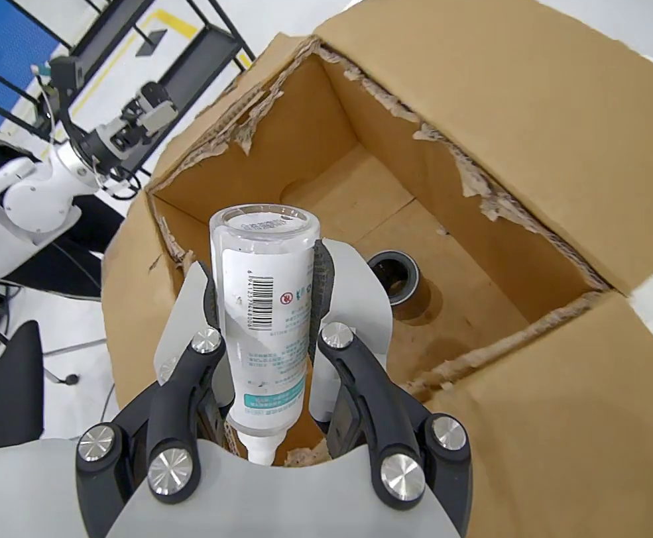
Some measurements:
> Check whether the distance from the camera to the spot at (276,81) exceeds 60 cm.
no
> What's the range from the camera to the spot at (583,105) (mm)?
approx. 179 mm
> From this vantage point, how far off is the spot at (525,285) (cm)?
approx. 24.2 cm
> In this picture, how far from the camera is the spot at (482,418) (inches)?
approx. 6.2 in
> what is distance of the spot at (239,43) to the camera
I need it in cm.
approx. 116.0 cm
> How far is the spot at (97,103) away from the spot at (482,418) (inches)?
approx. 121.9 in
